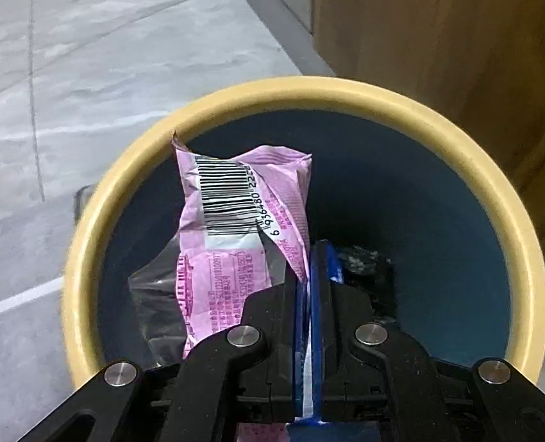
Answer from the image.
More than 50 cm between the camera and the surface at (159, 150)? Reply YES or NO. NO
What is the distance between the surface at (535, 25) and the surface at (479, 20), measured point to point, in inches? 1.8
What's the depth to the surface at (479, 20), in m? 0.198
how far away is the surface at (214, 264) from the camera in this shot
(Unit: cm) 11.0
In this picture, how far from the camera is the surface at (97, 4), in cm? 69.7
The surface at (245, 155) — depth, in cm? 12.6
